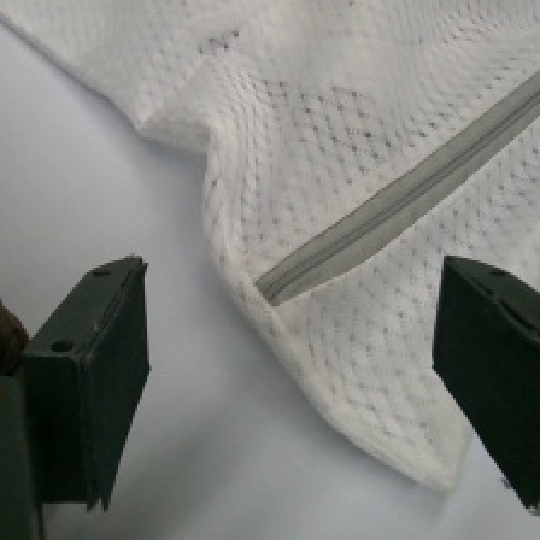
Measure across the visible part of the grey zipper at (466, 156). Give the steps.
Physical span ~ 1.6 cm
Edges: (453, 138), (476, 169)
Apparent span = sqrt((476 - 453)**2 + (169 - 138)**2) = 39 px
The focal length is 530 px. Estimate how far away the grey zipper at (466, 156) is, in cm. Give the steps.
Distance from the camera = focal length * physical span / apparent span = 530 * 1.6 / 39 = 21.7 cm
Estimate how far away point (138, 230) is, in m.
0.188
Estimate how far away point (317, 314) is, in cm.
17.1
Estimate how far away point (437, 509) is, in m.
0.137
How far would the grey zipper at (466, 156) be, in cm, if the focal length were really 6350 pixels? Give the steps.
Distance from the camera = focal length * physical span / apparent span = 6350 * 1.6 / 39 = 260.5 cm
